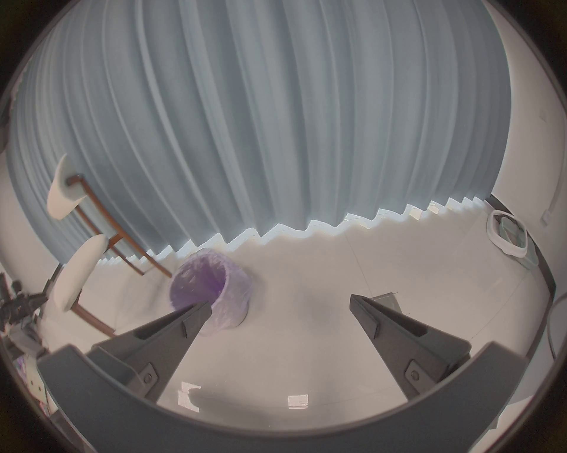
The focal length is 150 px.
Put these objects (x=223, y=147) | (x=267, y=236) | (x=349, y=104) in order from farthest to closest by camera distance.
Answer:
(x=267, y=236), (x=223, y=147), (x=349, y=104)

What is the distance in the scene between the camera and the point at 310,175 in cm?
62.7

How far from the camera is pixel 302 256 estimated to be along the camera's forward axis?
0.70 metres

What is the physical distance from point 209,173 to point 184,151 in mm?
136

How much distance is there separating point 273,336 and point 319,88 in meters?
0.86

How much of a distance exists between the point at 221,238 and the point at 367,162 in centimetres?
88.3

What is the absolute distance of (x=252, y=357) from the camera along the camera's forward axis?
0.42m

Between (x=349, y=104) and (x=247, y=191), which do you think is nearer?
(x=349, y=104)

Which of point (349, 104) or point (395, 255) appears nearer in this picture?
point (349, 104)

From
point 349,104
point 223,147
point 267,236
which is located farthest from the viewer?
point 267,236

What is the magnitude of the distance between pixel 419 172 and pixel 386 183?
0.19 meters

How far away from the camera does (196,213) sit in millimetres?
760

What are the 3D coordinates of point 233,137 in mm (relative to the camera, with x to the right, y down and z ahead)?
(-177, -317, 487)

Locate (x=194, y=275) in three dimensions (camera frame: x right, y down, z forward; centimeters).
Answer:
(-31.0, 16.9, 47.5)

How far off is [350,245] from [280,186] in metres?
0.42

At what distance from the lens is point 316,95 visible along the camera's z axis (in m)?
0.42

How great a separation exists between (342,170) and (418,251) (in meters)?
0.50

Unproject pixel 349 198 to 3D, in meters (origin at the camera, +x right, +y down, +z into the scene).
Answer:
(0.320, -0.138, 0.703)

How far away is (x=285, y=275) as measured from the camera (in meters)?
0.65

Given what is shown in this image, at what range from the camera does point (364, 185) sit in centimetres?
66.1

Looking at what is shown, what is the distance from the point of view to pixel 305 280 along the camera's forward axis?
611mm

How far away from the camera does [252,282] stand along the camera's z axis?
2.134 feet
